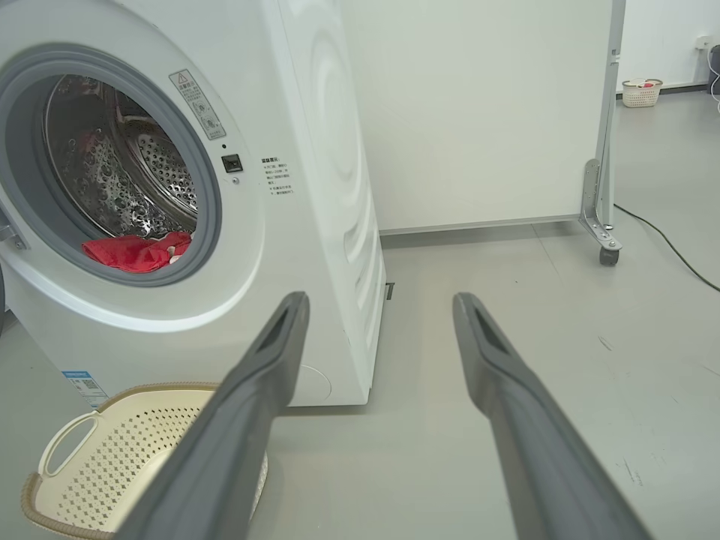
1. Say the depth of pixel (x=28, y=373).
About 89.0 cm from the camera.
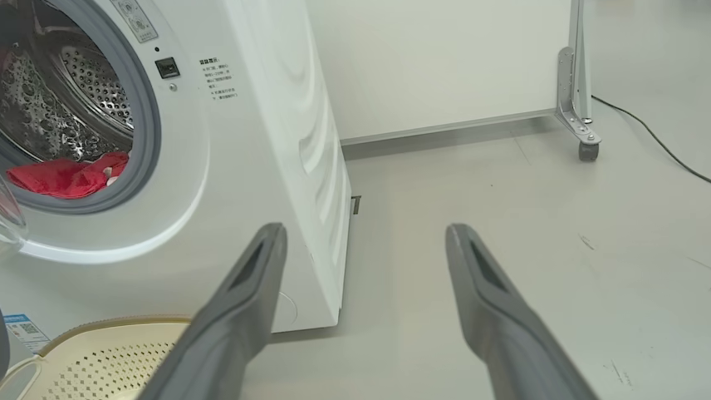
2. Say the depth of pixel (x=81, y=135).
About 65.5 cm from the camera.
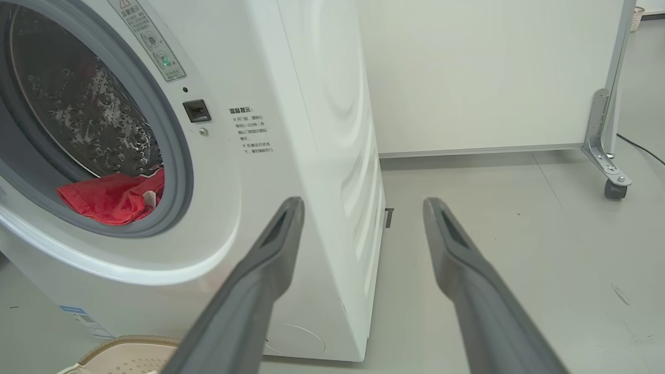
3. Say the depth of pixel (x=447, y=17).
About 64.2 cm from the camera.
